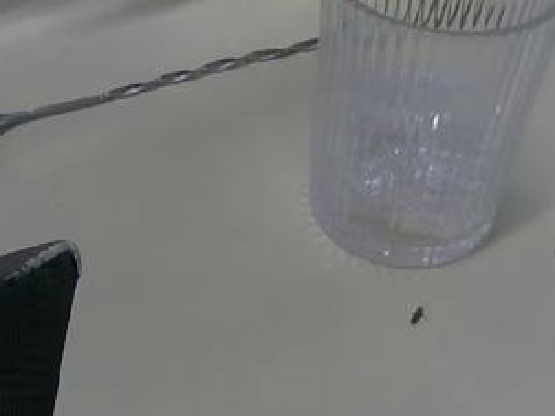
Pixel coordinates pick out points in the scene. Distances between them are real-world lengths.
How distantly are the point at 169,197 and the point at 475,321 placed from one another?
0.12 metres

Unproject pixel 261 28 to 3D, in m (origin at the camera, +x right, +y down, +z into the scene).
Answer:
(-0.008, -0.085, 0.340)

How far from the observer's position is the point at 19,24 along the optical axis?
1.102 ft

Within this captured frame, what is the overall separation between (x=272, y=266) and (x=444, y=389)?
0.224 feet

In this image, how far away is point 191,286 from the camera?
0.24 metres

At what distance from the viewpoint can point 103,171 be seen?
27.2 centimetres

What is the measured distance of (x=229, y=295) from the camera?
9.28 inches

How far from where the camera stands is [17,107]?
295mm

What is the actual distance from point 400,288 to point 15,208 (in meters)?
0.14

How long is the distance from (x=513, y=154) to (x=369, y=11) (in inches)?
2.83

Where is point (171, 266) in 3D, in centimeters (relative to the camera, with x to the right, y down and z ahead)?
(-3.6, 2.0, 24.2)

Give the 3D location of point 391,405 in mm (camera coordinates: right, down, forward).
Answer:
(33, 57, 210)

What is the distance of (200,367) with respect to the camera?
0.711ft

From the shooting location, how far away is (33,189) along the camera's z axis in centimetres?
26.4

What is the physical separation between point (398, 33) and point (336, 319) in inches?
3.64

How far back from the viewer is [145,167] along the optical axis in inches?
10.79

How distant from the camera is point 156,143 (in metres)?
0.28

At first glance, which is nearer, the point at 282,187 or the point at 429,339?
the point at 429,339

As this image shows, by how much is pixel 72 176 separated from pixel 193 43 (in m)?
0.10

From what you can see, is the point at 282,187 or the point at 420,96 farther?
the point at 282,187

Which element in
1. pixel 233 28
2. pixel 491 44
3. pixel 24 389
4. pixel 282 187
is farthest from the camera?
pixel 233 28

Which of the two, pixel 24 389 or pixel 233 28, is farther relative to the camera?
pixel 233 28

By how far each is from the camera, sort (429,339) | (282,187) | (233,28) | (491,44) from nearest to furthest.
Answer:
(491,44) → (429,339) → (282,187) → (233,28)
